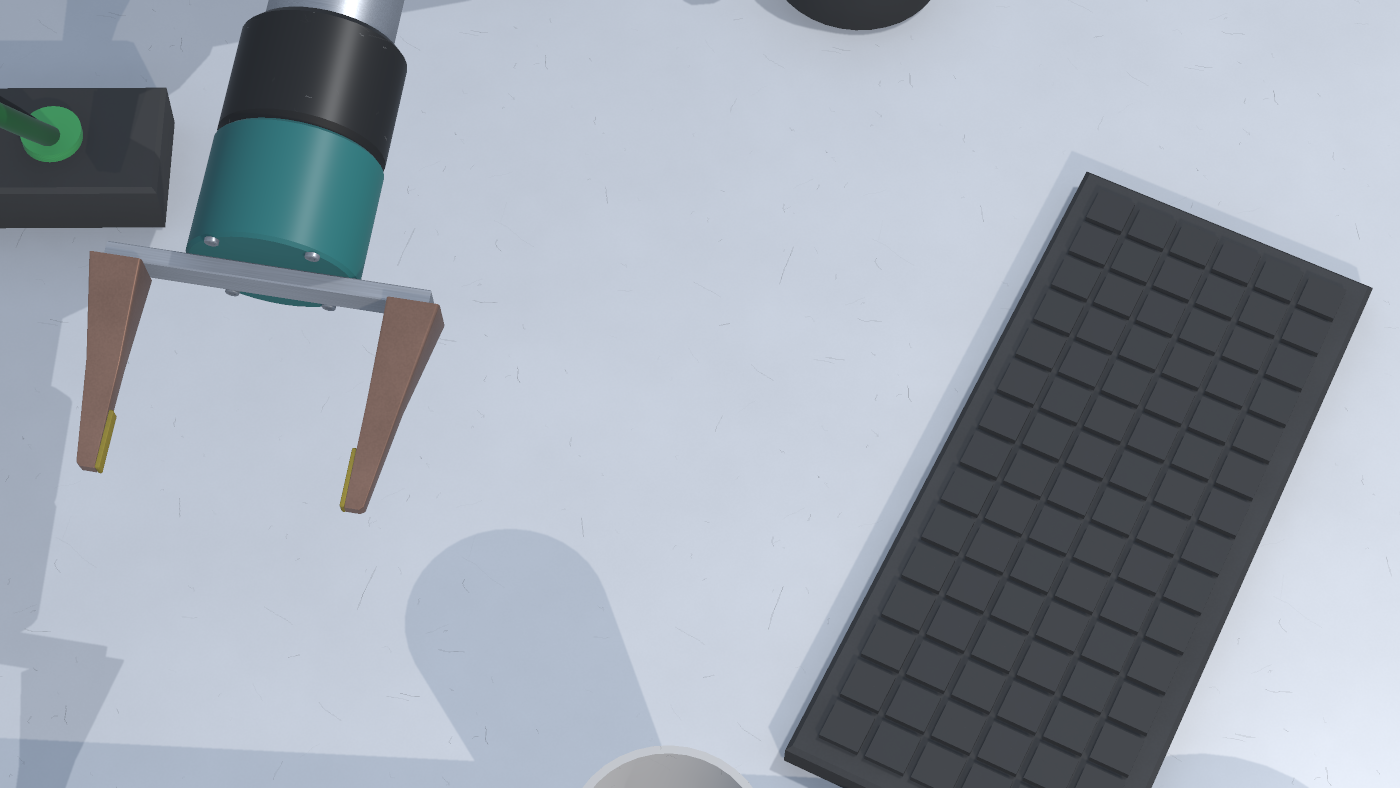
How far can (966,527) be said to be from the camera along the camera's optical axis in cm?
109.9

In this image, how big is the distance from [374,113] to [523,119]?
27.7 cm

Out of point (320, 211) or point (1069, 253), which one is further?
point (1069, 253)

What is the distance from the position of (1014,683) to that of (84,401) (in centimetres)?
37.2

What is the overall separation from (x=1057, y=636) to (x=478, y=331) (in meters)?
0.273

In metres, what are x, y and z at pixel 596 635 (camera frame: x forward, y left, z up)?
(1.090, 0.041, -0.095)

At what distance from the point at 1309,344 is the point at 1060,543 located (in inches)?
5.66

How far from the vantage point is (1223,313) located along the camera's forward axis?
1.153m

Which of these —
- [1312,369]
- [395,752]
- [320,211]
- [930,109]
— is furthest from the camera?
[930,109]

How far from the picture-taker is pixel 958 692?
3.486ft

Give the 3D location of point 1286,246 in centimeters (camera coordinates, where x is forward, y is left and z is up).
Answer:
(119.1, -25.1, 6.3)

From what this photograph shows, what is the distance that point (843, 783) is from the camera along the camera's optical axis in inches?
41.49

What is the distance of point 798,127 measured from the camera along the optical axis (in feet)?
3.992

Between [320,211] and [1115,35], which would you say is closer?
[320,211]

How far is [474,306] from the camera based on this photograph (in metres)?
1.166

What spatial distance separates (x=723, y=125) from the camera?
121.6 cm

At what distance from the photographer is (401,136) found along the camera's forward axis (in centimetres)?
120.9
